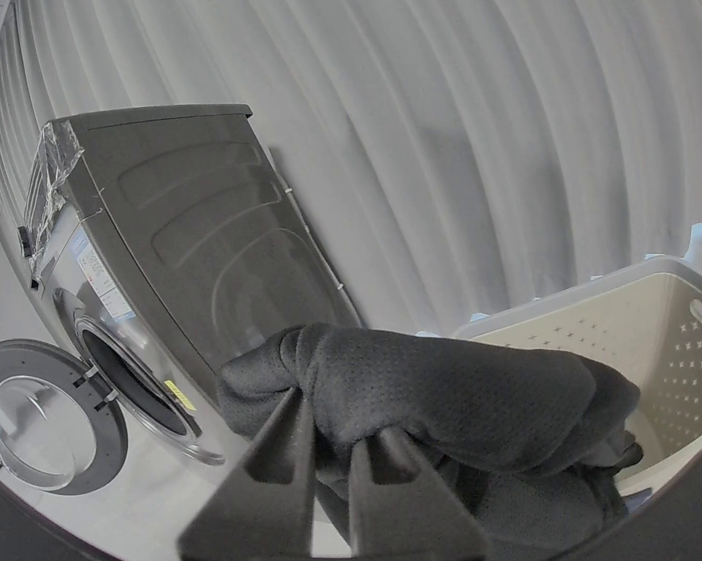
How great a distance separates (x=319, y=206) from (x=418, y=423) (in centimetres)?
68.4

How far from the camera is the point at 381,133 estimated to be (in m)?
0.583

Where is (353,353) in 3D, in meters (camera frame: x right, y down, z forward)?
(0.001, 0.022, 0.085)

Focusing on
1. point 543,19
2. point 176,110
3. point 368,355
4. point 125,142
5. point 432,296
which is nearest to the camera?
point 368,355

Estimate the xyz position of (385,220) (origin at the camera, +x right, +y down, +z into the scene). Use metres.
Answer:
(0.095, -0.161, 0.729)

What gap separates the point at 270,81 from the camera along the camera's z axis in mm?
569

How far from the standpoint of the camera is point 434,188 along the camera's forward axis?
670 mm

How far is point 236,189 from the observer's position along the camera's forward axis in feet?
1.325

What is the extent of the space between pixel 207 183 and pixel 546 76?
69.4 cm

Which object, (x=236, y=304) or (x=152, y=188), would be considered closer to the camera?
(x=152, y=188)

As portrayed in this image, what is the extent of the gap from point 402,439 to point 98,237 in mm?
308

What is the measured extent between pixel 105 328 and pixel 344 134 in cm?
65.4

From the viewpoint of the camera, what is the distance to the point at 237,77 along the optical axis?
0.540m

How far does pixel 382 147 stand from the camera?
59.3 centimetres

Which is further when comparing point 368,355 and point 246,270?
point 246,270

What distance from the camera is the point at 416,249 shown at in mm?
704

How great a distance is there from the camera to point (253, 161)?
45.9 centimetres

